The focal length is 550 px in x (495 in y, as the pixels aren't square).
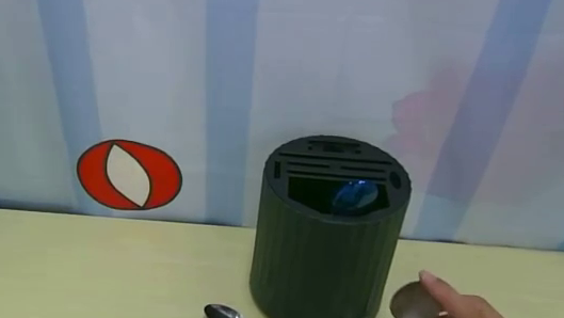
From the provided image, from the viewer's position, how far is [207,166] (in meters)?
0.706

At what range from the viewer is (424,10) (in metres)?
0.573

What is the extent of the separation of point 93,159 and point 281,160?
0.269 meters

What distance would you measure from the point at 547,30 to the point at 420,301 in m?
0.343

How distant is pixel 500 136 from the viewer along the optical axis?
0.678m

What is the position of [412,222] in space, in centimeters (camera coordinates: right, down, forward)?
(17.4, 9.3, 79.6)

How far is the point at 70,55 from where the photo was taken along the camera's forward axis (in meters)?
0.592

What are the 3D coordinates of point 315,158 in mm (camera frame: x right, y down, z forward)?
(34, -1, 596)

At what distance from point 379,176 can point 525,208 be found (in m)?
0.276

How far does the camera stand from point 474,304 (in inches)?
16.58

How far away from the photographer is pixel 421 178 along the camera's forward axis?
0.729 meters

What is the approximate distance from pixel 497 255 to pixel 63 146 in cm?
59.4

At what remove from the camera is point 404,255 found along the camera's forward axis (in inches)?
30.98

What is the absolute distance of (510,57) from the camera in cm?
61.2

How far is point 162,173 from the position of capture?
0.717 m

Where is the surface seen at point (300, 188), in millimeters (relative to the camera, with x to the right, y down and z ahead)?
(19, 35, 624)
